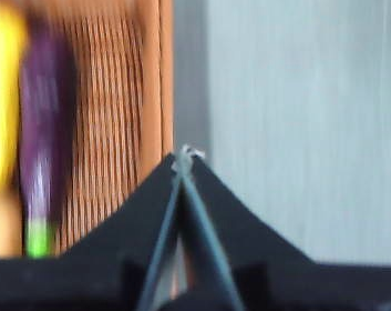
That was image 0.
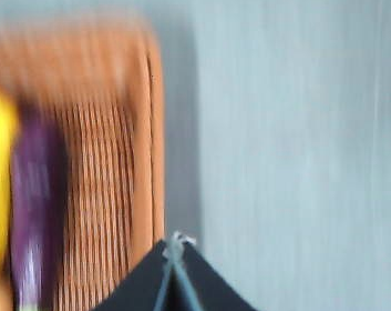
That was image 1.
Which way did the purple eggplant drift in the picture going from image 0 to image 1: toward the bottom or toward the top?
Toward the bottom
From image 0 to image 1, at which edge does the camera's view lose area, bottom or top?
Bottom
